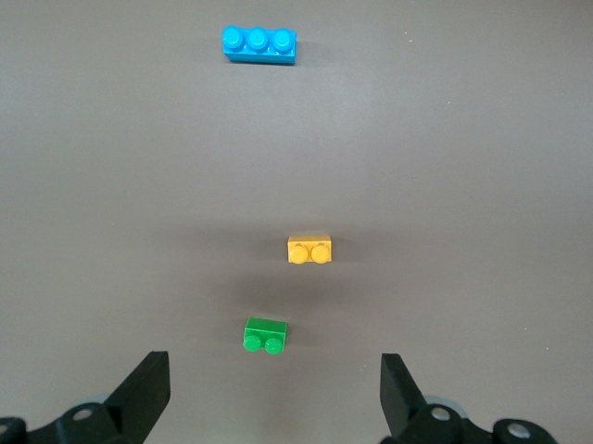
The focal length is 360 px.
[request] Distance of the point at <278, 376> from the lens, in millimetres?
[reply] That's 596 millimetres.
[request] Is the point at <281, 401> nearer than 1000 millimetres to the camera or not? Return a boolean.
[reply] True
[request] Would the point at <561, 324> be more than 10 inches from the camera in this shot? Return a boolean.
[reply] True
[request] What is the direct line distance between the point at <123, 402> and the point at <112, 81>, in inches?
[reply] Looks like 20.4 inches.
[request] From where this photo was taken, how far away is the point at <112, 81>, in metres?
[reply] Its depth is about 0.508 metres.
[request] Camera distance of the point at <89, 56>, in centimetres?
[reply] It's 50.2 centimetres away.
